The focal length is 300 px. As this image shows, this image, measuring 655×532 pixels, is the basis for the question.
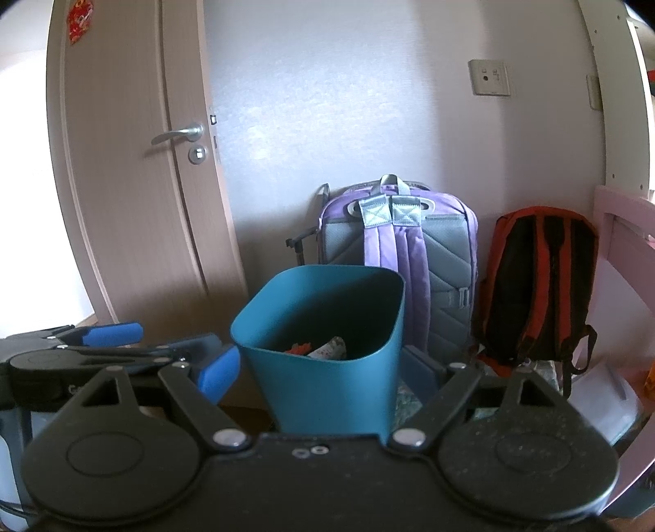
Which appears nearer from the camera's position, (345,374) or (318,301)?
(345,374)

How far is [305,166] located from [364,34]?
1.246ft

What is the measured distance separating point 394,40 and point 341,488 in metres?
0.766

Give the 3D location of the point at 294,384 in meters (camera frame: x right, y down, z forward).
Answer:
(-0.037, 0.129, 0.362)

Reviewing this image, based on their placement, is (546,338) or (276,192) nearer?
(546,338)

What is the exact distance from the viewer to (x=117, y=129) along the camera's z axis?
0.699 m

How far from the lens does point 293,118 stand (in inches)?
27.42

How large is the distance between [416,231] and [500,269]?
241 millimetres

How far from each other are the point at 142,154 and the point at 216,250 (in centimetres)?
38.2

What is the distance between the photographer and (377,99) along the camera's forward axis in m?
0.602

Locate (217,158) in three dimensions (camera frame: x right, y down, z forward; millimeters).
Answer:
(-281, -324, 727)

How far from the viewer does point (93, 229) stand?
34.09 inches

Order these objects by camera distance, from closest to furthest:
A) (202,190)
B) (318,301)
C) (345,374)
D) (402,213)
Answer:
1. (345,374)
2. (402,213)
3. (318,301)
4. (202,190)

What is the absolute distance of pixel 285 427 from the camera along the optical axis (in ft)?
1.488

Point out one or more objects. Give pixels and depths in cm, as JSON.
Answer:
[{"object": "black-and-orange backpack", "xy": [536, 287], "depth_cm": 52.9}, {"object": "tall beige wooden door", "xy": [135, 197], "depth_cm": 79.4}, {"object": "lilac-and-grey backpack", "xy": [414, 262], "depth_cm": 51.5}, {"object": "silver lever handle", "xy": [180, 133], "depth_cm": 64.4}]

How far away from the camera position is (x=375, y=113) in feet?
2.035

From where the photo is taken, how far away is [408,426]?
61mm

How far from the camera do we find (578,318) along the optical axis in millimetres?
495
